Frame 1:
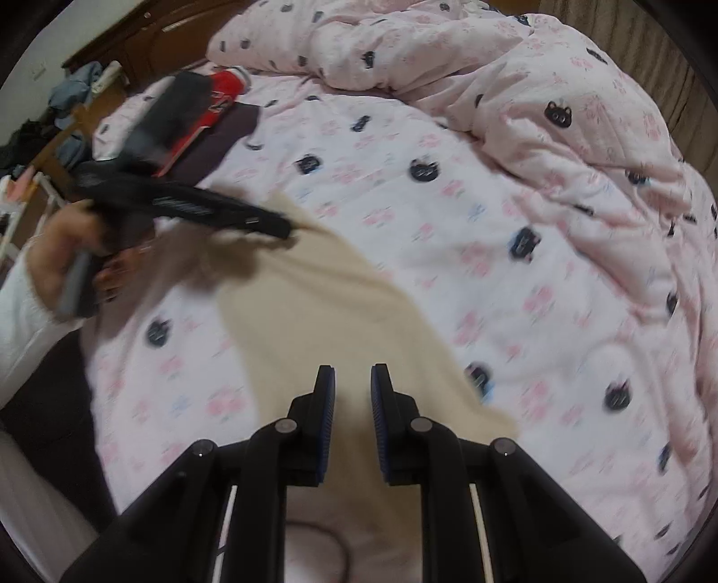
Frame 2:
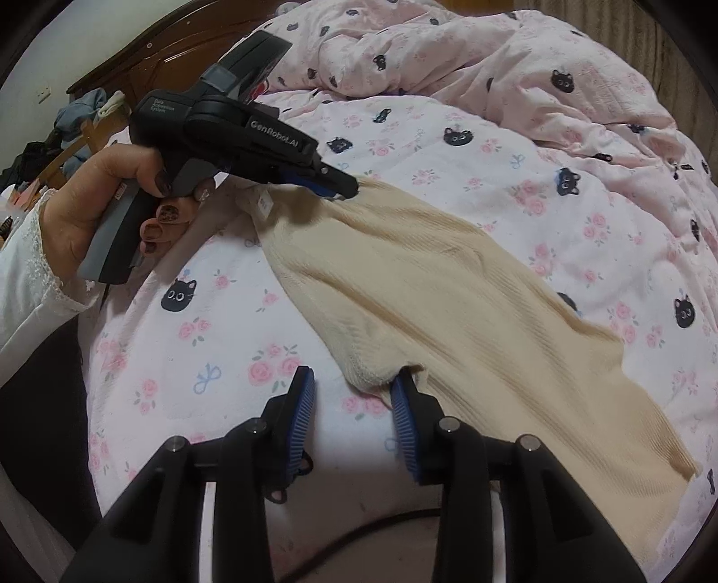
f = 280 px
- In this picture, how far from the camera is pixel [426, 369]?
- Approx. 11.8 cm.
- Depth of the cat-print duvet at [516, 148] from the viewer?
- Approx. 19.8 cm.
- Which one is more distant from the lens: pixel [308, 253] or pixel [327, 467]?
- Pixel [308, 253].
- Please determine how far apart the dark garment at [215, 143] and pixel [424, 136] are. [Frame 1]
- Approx. 31.1 cm.
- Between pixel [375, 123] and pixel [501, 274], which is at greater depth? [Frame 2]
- Pixel [375, 123].
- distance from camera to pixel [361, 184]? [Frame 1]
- Approx. 32.0 cm.
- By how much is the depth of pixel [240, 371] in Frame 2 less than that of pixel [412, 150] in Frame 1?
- 18.7 cm.
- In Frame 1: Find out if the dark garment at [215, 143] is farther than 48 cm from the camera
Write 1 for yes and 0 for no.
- 0
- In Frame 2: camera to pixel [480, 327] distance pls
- Approx. 13.0 cm.
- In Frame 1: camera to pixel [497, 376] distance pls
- Approx. 22.3 cm.
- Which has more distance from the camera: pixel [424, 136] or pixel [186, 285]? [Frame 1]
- Pixel [424, 136].
